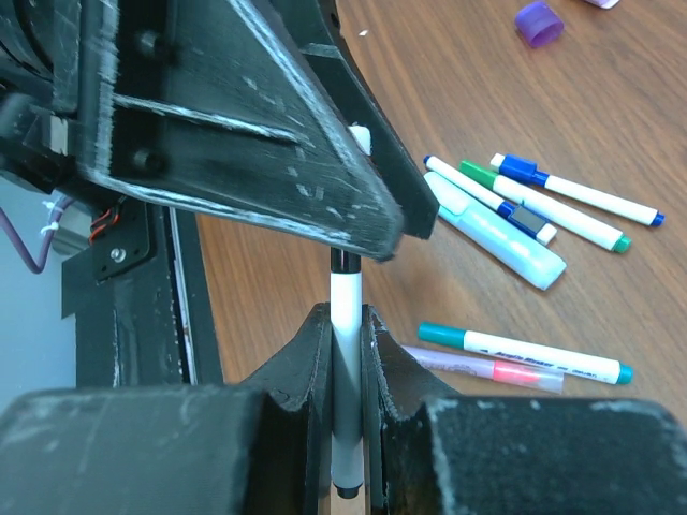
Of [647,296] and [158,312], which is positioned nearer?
[647,296]

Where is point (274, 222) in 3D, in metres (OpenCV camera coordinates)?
(-0.021, -0.011, 0.112)

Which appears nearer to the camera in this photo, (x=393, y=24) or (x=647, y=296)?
(x=647, y=296)

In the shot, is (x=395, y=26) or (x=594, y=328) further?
(x=395, y=26)

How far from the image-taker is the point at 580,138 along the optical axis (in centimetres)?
29.6

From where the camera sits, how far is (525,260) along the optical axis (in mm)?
267

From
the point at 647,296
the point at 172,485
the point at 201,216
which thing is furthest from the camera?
the point at 201,216

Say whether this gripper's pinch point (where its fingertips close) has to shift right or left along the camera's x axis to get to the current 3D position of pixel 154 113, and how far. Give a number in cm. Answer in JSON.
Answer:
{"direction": "left", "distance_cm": 5.4}

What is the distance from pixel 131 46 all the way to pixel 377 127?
7.0 cm

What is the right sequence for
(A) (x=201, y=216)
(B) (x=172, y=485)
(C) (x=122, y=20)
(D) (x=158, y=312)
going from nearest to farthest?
1. (B) (x=172, y=485)
2. (C) (x=122, y=20)
3. (D) (x=158, y=312)
4. (A) (x=201, y=216)

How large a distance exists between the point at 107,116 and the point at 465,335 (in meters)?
0.226

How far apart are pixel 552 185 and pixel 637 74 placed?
108 millimetres

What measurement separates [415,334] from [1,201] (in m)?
0.553

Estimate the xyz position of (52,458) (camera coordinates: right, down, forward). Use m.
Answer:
(-0.022, 0.014, 0.031)

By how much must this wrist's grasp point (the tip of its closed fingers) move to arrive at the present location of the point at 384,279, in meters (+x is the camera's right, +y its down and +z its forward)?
(0.025, -0.007, 0.162)

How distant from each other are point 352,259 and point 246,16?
2.62 inches

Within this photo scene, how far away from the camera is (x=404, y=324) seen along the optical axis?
0.295 meters

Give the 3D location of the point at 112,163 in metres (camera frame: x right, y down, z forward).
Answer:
(-0.065, -0.027, 0.113)

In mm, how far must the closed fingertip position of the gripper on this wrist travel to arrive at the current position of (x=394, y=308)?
156

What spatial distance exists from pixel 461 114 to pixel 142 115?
10.91 inches

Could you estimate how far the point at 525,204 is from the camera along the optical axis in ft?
0.944

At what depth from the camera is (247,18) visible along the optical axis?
103 millimetres

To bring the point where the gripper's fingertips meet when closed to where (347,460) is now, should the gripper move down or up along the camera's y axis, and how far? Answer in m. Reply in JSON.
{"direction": "down", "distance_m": 0.038}

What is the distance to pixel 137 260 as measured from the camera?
397 mm

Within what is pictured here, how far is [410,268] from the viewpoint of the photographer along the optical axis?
30.8cm

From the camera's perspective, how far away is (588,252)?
0.880ft

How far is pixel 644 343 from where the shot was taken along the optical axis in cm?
24.1
